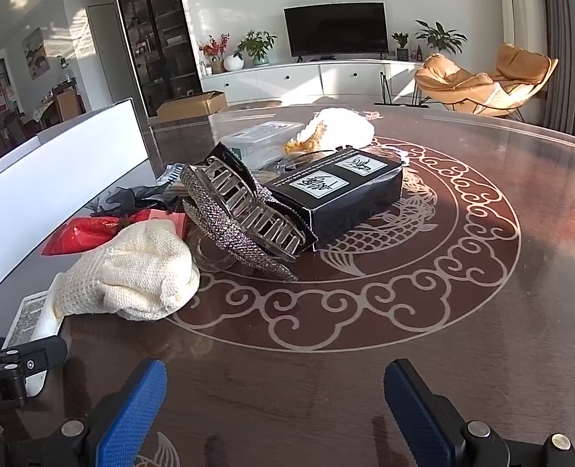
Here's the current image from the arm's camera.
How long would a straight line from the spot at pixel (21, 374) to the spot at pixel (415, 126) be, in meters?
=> 0.520 m
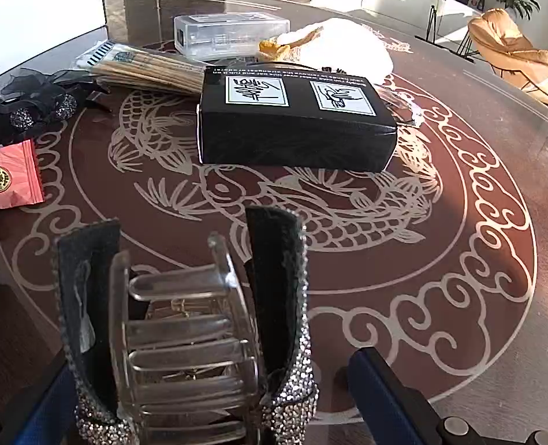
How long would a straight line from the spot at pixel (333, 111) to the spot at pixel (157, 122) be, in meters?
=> 0.108 m
